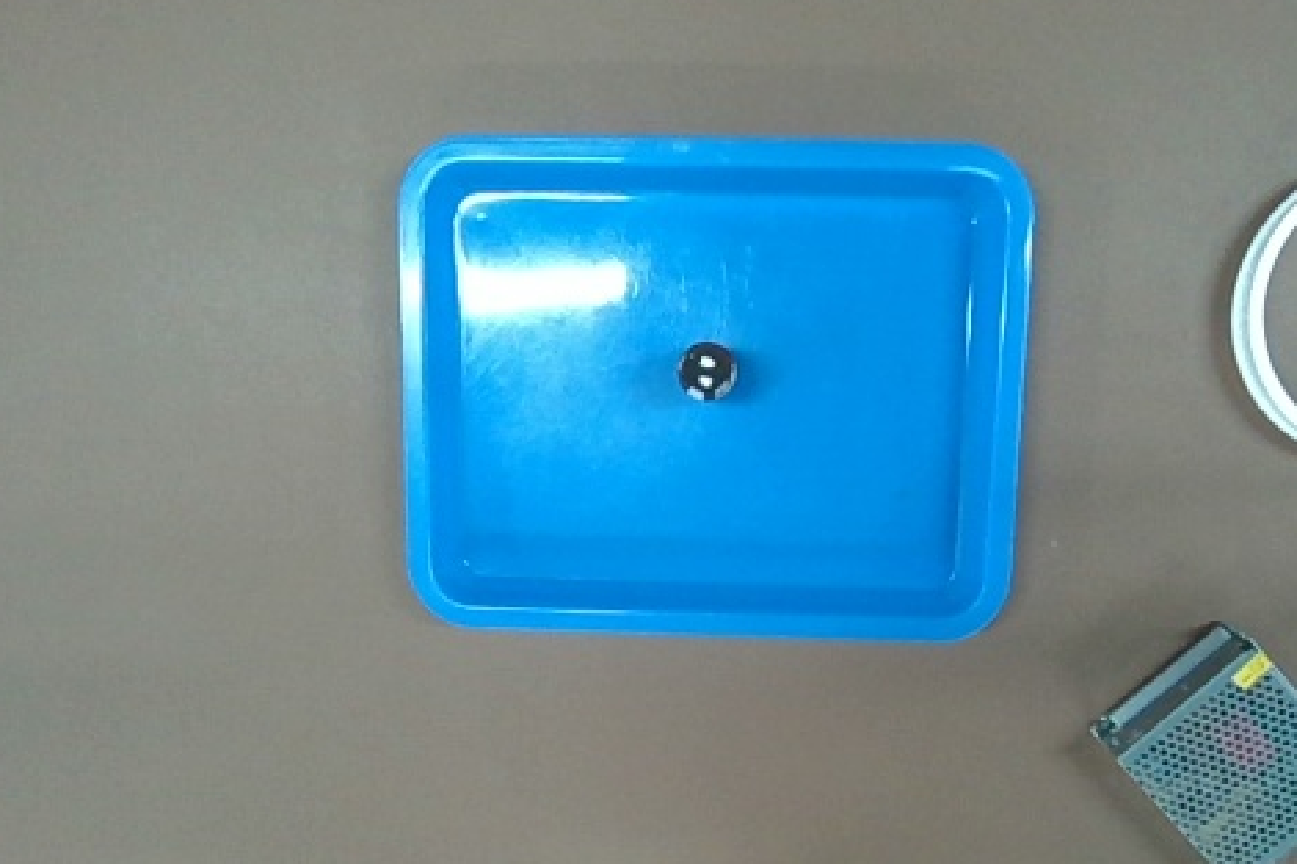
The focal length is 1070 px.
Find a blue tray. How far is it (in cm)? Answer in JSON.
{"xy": [837, 498], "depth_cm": 60.9}
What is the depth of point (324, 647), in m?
0.63
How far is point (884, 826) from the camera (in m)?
0.64
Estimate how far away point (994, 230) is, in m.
0.56
